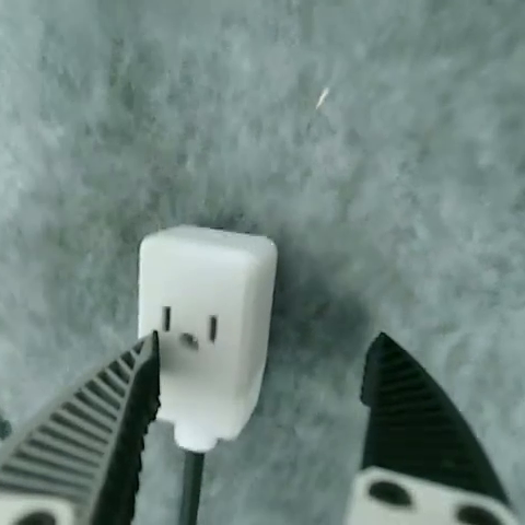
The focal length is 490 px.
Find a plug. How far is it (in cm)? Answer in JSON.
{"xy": [206, 279], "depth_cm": 11.0}
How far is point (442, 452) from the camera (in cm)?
8.2
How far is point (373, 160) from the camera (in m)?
0.122
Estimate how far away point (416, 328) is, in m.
0.124
